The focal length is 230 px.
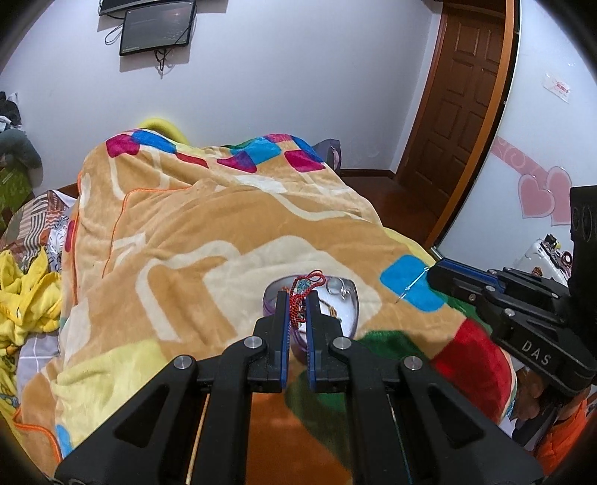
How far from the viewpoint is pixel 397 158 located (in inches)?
79.98

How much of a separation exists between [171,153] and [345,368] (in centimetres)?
60.3

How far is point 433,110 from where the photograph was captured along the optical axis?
1495 millimetres

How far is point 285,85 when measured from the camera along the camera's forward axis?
121.2 cm

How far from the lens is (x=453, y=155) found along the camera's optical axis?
1449 millimetres

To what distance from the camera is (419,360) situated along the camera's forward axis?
0.212 ft

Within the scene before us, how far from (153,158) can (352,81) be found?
151.3 centimetres

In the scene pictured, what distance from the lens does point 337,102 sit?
4.698ft

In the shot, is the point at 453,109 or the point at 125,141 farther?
the point at 453,109

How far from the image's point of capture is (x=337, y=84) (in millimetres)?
1329

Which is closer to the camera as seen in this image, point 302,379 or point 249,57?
point 302,379

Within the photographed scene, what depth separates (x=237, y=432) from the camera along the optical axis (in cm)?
4.0

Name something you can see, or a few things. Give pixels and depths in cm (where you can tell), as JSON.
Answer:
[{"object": "gold chain", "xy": [330, 309]}, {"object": "blanket", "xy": [223, 231], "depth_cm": 29.8}, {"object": "thin silver strand", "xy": [410, 285]}, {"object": "purple heart-shaped box", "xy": [346, 324]}]

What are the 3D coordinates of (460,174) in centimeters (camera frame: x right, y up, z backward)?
(126.9, 51.8, -142.5)

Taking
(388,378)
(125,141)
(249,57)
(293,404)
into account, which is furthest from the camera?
(249,57)

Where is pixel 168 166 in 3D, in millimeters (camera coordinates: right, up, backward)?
(-307, 175, -458)

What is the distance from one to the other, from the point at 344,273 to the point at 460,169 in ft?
5.766

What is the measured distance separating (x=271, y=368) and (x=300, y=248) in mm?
249
